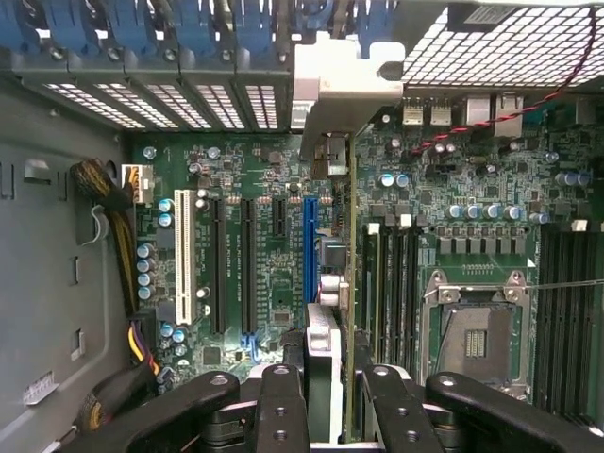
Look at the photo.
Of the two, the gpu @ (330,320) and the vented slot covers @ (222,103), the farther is the vented slot covers.
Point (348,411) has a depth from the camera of 12 centimeters.
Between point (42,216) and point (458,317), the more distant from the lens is point (458,317).
